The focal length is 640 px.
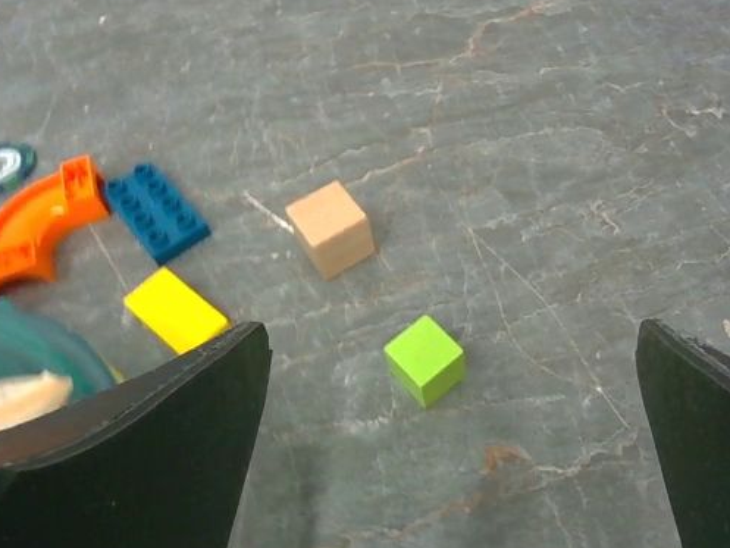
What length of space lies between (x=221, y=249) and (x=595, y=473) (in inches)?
8.49

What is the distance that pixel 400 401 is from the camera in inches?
11.11

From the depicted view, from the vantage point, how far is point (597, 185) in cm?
33.2

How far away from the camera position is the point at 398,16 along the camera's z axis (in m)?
0.439

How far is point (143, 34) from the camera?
0.466m

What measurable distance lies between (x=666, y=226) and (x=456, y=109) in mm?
144

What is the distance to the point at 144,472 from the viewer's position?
3.81 inches

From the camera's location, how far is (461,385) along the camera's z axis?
0.281 m

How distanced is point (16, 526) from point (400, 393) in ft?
0.726

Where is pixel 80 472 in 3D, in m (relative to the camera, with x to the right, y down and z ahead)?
(-0.034, 0.024, 0.082)

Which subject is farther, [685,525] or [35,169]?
[35,169]

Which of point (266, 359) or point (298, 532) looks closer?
point (266, 359)

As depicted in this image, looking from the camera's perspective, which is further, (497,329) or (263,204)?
(263,204)

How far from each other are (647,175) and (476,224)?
0.329ft

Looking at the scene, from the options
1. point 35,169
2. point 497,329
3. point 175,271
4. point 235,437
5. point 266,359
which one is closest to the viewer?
point 235,437

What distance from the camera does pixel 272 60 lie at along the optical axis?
16.95 inches

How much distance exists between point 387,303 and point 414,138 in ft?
0.370

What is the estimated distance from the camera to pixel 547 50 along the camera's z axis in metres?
0.399

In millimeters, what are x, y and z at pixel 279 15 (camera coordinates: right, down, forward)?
(-59, -183, 458)

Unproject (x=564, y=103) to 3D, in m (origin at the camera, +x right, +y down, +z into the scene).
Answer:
(0.121, -0.104, 0.371)

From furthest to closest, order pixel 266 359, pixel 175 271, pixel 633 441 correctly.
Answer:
1. pixel 175 271
2. pixel 633 441
3. pixel 266 359

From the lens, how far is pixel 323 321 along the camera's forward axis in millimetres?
312

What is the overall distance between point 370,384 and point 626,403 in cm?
11.3
